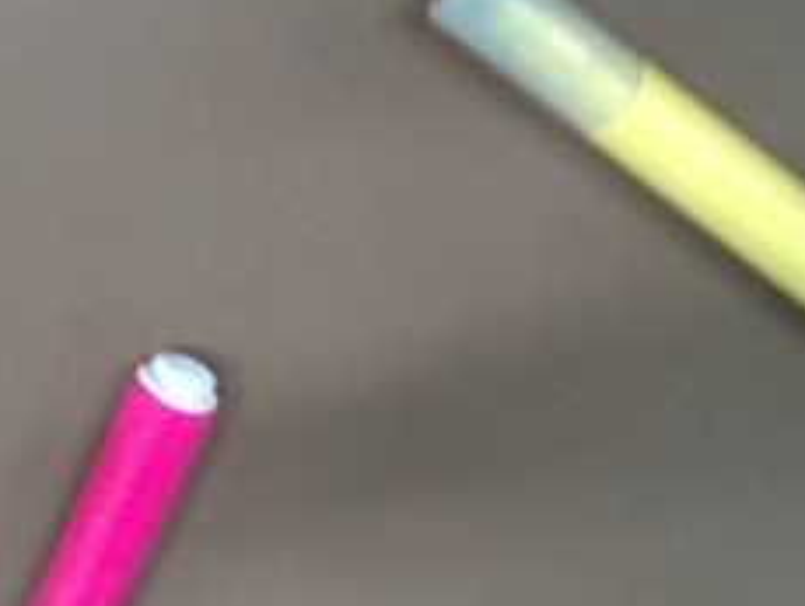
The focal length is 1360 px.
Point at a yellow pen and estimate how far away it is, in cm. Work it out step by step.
Position in the image: (491, 8)
Edges: (708, 232), (768, 155)
Span in pixels = sqrt((768 - 708)^2 + (232 - 155)^2) = 98 px
Actual span: about 1.7 cm
Depth = focal length * actual span / span in pixels = 1360 * 1.7 / 98 = 23.6 cm
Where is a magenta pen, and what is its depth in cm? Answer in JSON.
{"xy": [166, 411], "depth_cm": 24.6}
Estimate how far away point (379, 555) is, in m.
0.266
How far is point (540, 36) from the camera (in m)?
0.228
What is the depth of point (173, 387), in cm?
24.8
